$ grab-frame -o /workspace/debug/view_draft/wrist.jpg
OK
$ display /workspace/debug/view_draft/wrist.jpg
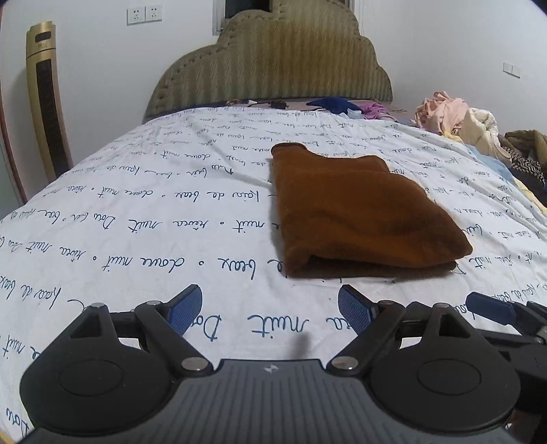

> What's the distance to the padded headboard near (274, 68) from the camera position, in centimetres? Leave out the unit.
129.1
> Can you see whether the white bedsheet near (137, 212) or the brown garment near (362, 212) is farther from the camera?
white bedsheet
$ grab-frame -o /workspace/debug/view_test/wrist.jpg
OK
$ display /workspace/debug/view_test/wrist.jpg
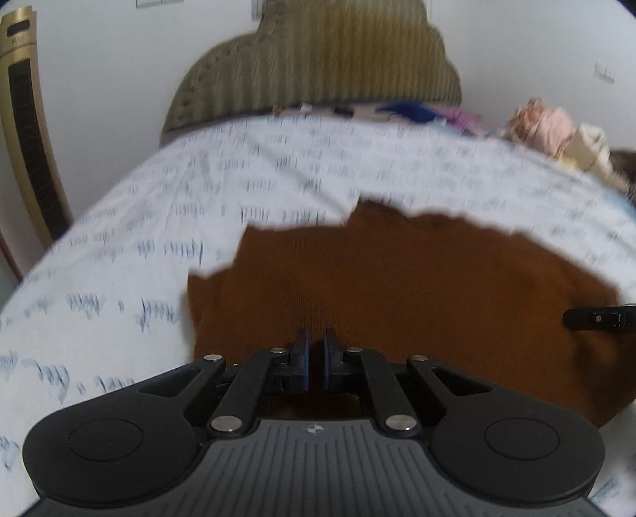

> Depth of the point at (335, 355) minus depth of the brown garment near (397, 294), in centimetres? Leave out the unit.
-10.6
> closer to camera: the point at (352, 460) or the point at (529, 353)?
point at (352, 460)
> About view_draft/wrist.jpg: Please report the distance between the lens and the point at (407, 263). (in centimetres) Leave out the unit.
21.2
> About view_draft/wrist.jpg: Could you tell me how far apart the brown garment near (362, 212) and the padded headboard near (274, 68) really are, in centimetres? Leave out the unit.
138.2
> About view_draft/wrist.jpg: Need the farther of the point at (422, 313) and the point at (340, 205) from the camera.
point at (340, 205)
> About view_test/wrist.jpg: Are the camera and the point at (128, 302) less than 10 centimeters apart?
Nope
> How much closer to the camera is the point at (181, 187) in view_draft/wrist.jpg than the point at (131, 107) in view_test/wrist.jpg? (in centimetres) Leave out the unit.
42.0
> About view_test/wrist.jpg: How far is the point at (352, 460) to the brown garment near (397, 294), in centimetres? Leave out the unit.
18.1
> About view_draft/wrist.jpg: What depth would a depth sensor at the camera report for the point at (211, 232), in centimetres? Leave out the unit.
26.9
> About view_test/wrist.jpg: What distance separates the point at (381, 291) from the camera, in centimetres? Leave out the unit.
21.9
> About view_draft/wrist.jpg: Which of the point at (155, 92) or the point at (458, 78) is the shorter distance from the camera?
point at (155, 92)
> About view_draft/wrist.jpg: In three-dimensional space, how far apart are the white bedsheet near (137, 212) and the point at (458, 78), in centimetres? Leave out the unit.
240.3
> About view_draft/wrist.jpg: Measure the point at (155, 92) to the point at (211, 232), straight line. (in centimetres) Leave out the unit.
108.8
